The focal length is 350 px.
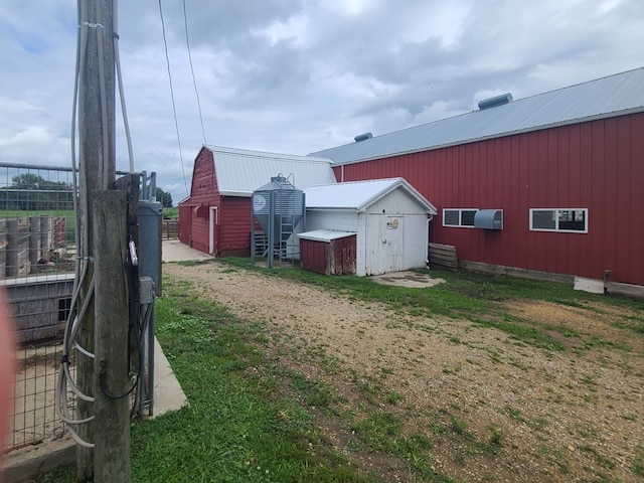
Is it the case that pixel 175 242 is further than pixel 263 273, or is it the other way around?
pixel 175 242

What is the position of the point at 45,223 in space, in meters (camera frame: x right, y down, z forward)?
(-2.44, -0.16, 3.12)

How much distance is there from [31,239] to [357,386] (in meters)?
3.61

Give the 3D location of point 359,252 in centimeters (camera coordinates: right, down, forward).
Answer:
(120, 34, 1122)

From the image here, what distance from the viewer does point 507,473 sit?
8.51ft

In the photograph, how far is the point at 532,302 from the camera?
822 cm

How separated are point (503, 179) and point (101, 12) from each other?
1212 centimetres

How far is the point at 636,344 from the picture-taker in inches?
217

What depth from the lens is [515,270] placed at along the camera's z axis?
1123cm

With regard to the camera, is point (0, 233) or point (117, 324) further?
point (0, 233)

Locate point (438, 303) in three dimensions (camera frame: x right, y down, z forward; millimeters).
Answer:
(2532, 1348, 7691)

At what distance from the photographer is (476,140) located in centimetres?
1241

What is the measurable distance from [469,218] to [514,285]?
3.26 m

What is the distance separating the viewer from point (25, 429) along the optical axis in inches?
106

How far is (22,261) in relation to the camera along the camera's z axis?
3537 millimetres

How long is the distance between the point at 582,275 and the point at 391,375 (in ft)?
28.1

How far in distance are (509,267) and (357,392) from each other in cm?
960

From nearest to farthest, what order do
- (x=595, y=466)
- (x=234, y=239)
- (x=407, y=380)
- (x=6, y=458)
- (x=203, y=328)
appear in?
1. (x=6, y=458)
2. (x=595, y=466)
3. (x=407, y=380)
4. (x=203, y=328)
5. (x=234, y=239)

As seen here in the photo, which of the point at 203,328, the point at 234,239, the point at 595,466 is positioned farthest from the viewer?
the point at 234,239

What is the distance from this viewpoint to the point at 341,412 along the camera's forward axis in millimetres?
3293

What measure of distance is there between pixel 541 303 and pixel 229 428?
785cm

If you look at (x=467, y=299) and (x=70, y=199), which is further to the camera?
(x=467, y=299)

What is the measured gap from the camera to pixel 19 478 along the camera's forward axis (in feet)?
7.55
